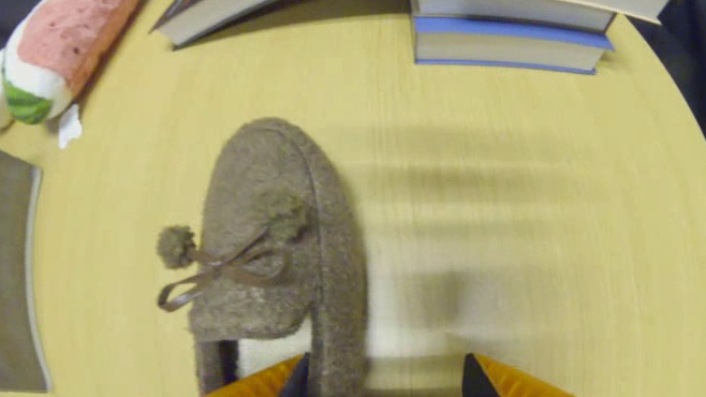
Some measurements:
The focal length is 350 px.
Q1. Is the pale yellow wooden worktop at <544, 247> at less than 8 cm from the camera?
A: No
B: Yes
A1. A

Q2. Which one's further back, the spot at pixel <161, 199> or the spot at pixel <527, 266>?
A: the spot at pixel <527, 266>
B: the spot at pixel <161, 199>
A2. B

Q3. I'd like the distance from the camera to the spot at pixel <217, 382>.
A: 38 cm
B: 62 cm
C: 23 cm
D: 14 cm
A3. D

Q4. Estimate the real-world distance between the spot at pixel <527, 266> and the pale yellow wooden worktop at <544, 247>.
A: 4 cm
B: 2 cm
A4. B

